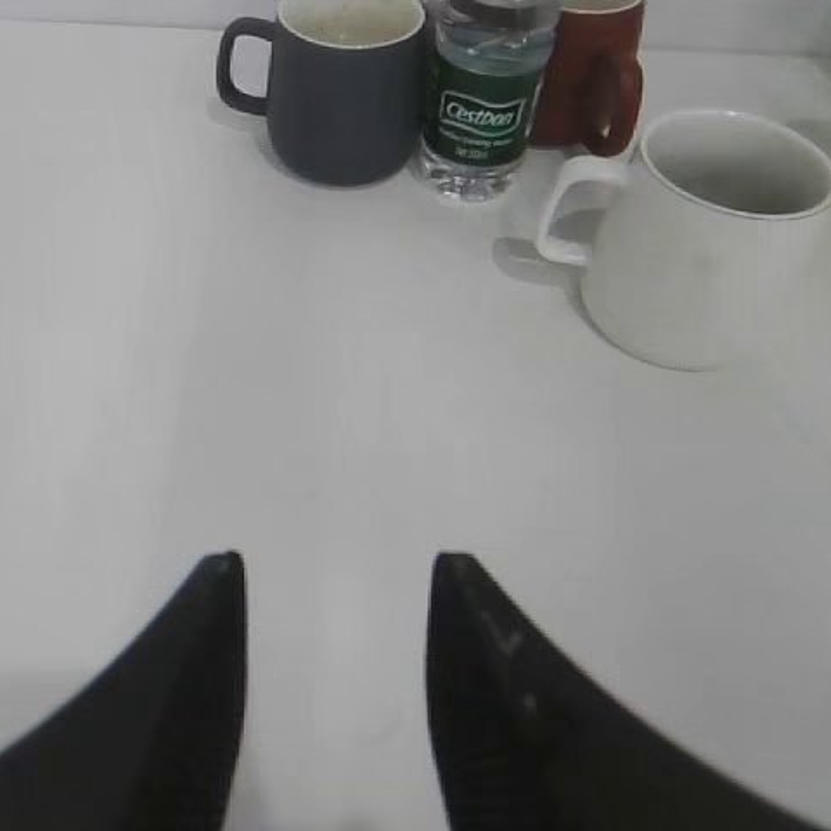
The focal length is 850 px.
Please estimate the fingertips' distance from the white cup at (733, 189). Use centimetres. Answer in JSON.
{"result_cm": 37.2}
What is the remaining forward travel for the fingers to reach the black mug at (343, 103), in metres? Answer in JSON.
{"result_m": 0.363}
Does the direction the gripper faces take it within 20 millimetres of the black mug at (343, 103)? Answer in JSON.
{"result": false}
